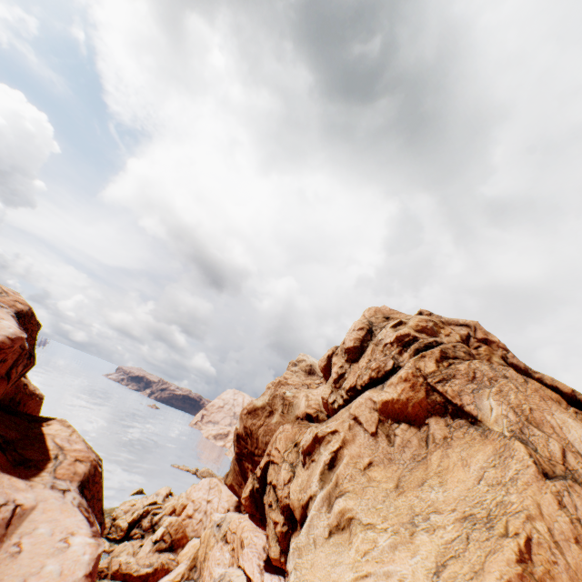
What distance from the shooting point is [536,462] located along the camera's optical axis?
1606 centimetres

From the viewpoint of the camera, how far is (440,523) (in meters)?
14.1

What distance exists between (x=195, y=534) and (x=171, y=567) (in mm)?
6872

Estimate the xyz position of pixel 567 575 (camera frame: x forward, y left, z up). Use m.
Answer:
(12.12, -11.53, -11.83)

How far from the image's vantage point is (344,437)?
18938mm

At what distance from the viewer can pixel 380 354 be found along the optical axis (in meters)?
24.2

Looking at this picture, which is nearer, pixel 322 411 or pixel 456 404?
pixel 456 404

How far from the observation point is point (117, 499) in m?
52.5

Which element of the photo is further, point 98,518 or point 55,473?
point 98,518

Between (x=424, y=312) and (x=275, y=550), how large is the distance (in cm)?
2551

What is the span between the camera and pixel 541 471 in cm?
1570

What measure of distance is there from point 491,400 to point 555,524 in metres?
7.38

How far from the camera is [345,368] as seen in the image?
83.6 feet

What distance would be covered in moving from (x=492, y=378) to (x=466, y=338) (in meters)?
7.94

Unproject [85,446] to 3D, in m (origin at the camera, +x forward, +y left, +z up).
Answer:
(24.03, 17.01, -12.88)

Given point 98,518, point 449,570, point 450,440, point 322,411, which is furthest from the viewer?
point 322,411

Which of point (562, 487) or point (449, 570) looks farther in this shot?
point (562, 487)

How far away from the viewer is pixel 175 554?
37188mm

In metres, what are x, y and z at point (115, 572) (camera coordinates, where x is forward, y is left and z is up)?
(32.16, 19.34, -31.10)

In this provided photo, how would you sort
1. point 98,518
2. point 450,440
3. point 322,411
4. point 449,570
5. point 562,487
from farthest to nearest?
point 322,411 > point 98,518 > point 450,440 > point 562,487 > point 449,570

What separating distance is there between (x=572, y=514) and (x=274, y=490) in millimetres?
16793

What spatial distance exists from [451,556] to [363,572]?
3.88 m

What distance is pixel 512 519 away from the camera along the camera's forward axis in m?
13.4
